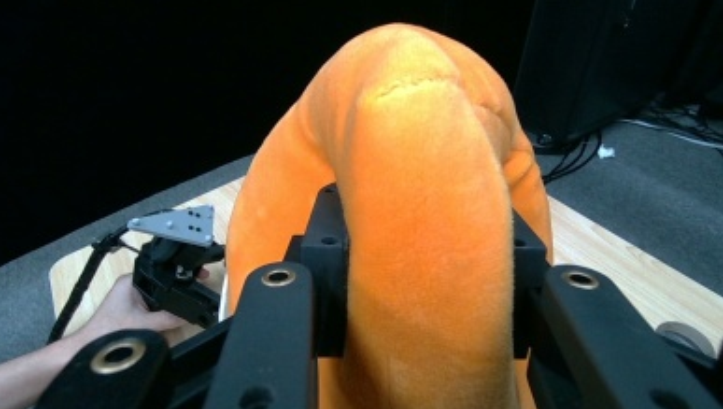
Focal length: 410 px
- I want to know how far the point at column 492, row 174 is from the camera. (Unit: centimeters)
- 7.0cm.
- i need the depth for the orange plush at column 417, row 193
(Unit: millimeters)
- 68mm.
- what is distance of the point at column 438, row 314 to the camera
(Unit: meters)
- 0.068m.
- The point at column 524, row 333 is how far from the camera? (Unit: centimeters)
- 7.8cm.
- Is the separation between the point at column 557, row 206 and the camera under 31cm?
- Nope.
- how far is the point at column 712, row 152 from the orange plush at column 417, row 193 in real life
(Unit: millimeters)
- 2028mm.
